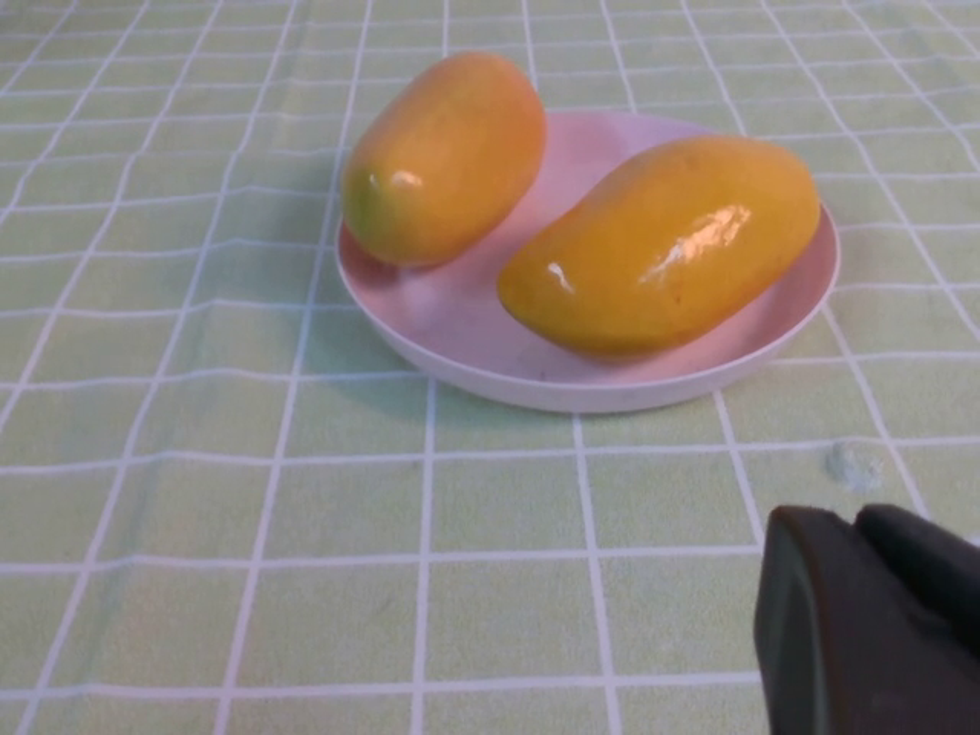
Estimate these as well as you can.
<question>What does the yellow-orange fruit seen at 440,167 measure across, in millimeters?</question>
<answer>60 mm</answer>
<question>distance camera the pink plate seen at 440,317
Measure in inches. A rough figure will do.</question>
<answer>13 in</answer>
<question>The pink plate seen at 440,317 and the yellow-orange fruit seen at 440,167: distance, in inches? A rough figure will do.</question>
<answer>2 in</answer>
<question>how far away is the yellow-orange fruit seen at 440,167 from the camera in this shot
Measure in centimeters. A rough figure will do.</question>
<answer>31 cm</answer>
